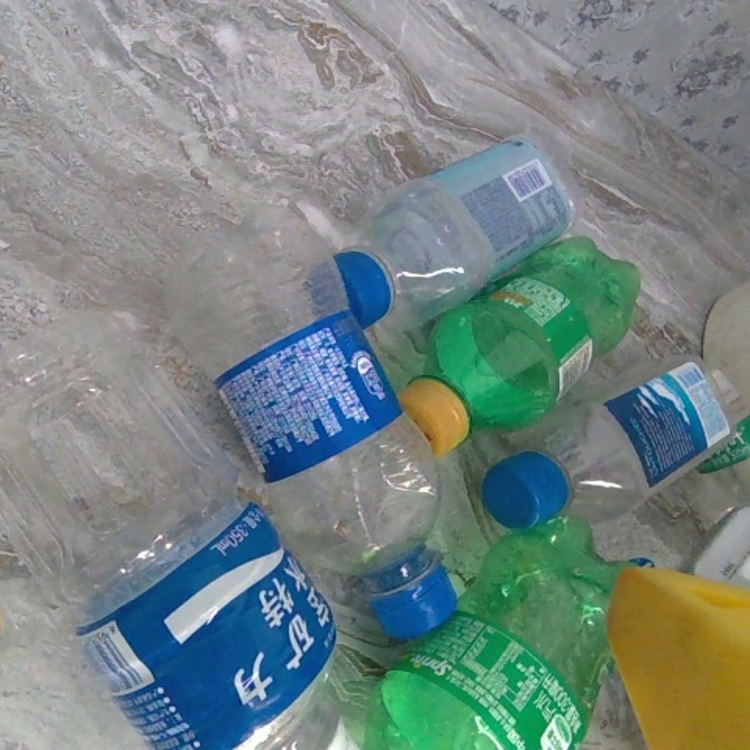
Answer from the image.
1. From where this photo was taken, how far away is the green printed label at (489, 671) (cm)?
19.5
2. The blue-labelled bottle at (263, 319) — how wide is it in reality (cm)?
5.3
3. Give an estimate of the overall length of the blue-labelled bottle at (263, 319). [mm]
150
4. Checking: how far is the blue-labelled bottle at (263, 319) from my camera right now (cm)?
19.7
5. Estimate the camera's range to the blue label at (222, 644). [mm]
152
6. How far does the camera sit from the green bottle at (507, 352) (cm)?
24.8
